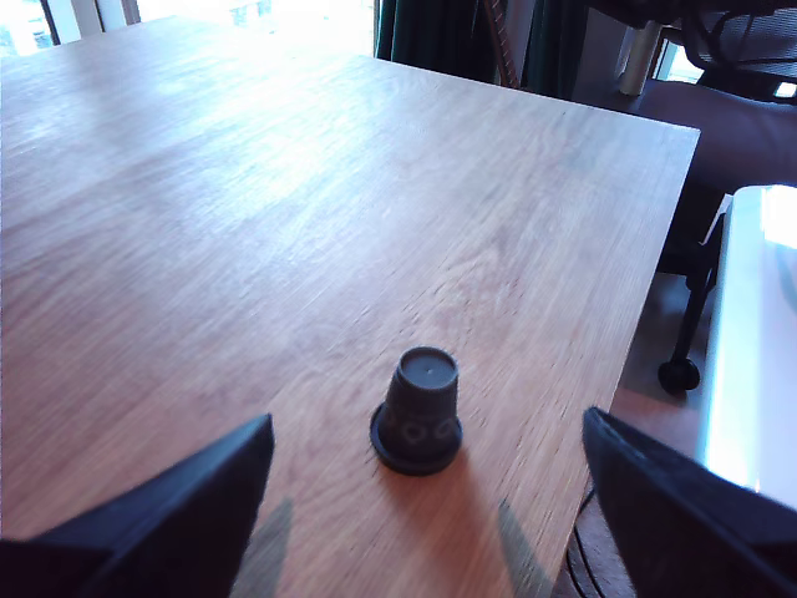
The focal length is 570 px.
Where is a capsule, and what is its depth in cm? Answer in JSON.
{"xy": [419, 409], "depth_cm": 19.9}
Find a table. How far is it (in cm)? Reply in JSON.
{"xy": [188, 188], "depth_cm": 37.1}
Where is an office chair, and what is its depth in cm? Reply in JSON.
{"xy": [722, 112], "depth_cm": 107.0}
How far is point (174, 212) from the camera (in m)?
0.348
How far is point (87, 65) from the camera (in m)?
0.544
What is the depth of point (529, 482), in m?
0.215
